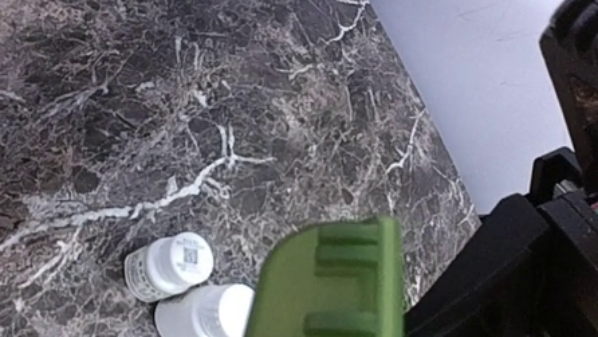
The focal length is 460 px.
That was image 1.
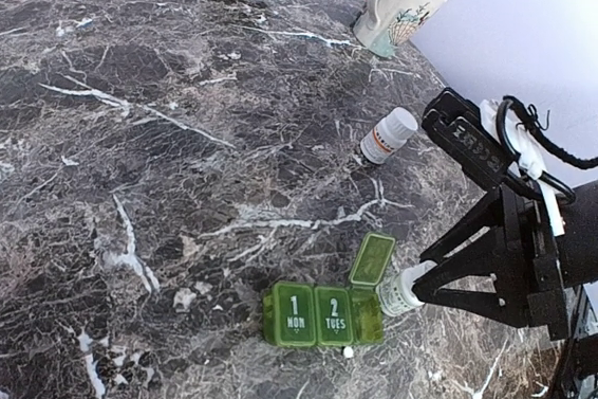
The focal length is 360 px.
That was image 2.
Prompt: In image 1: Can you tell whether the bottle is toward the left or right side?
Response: left

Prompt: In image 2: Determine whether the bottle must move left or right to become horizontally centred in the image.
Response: left

